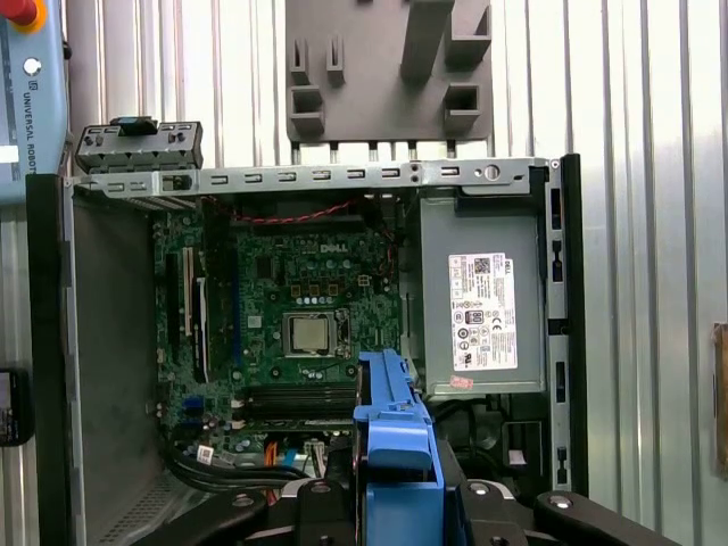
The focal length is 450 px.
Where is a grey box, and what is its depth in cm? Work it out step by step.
Position in the image: (444, 228)
Edge pixels: (480, 216), (486, 392)
Size in the image = sqrt((486 - 480)^2 + (392 - 216)^2) = 176 px
Physical size: about 11.7 cm
Distance = focal length * physical size / size in the image = 450 * 11.7 / 176 = 29.9 cm
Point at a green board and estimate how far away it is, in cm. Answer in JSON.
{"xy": [308, 286], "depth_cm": 44.0}
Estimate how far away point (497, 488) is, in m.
0.111
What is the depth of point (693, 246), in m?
0.452
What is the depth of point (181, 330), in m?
0.435
